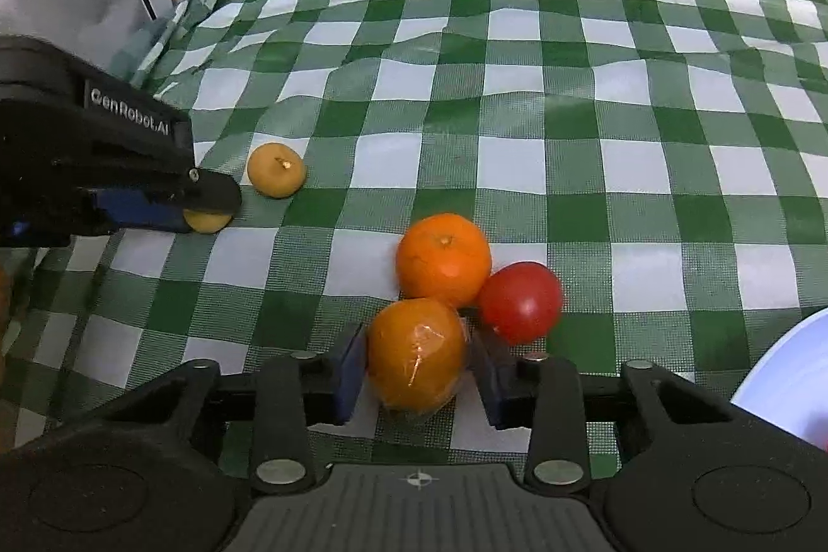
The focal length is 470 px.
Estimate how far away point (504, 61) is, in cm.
25.8
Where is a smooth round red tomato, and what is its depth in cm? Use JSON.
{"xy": [520, 301], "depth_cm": 16.4}
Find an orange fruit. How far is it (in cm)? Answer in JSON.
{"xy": [443, 255], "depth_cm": 17.2}
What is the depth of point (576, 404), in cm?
7.6
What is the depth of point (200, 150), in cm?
24.9
